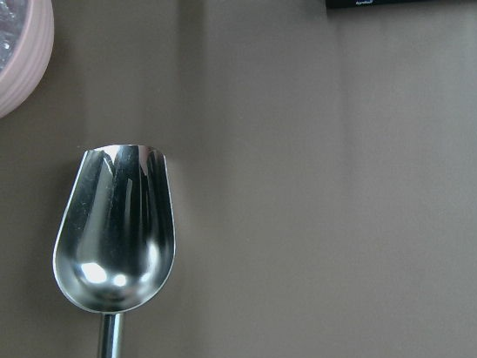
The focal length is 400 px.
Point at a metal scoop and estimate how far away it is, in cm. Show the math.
Pixel: (113, 257)
Edge pixels: (53, 262), (157, 292)
Apparent size = √((157 - 53)² + (292 - 262)²) = 108 px
Physical size ≈ 8.8 cm
Distance = focal length × physical size / apparent size = 400 × 8.8 / 108 = 32.6 cm
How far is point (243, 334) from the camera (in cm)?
37.4
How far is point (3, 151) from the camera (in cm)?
36.7
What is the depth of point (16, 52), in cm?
27.9
